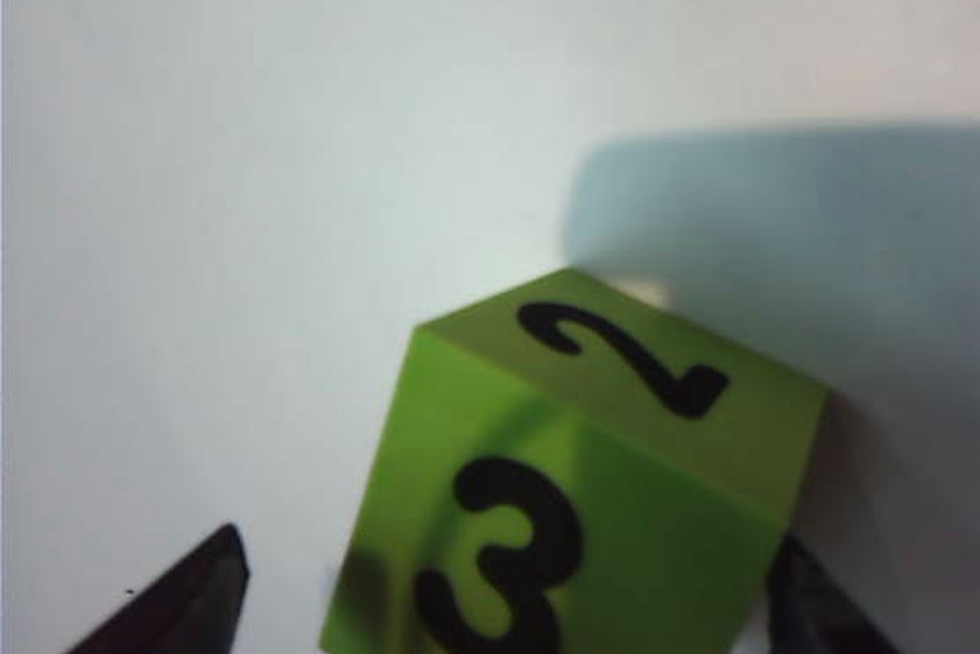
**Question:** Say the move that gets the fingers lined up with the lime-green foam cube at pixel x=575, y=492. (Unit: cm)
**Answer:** Go 0.9 centimetres to the right and 1.0 centimetres up.

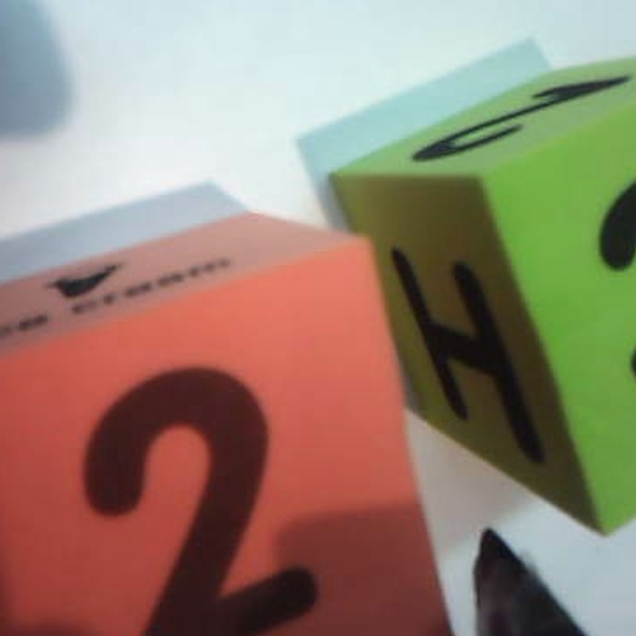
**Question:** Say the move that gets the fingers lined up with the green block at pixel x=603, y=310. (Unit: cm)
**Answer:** Go 4.6 centimetres to the right and 2.5 centimetres up.

